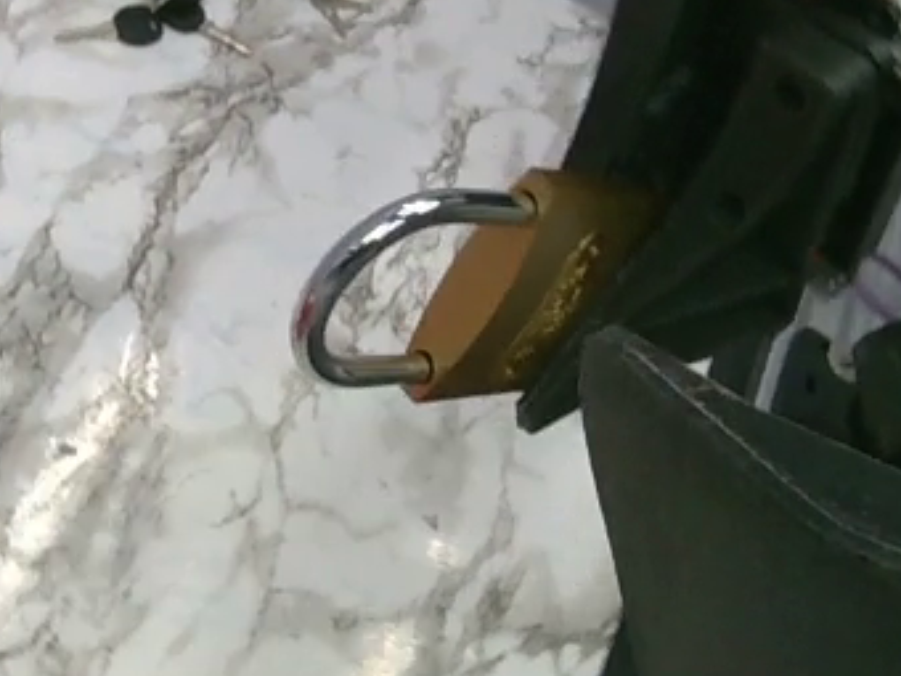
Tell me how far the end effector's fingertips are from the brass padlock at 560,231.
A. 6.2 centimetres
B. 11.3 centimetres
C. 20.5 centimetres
B

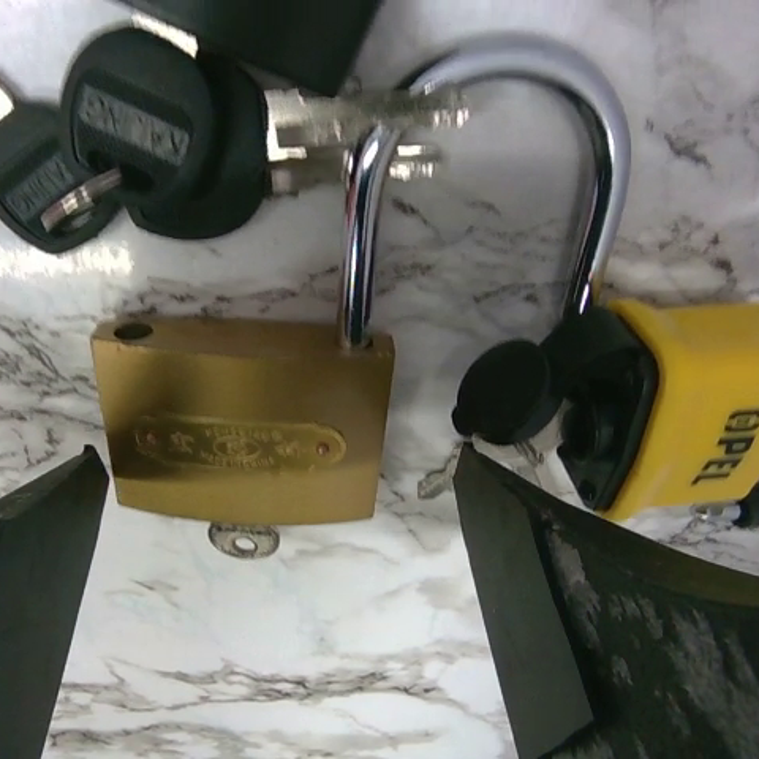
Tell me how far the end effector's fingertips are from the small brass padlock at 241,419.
1.7 centimetres

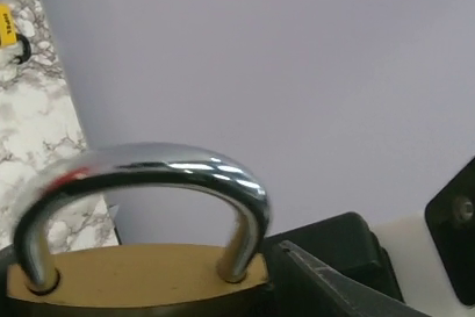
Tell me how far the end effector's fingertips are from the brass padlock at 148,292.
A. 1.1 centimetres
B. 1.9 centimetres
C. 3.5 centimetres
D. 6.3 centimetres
C

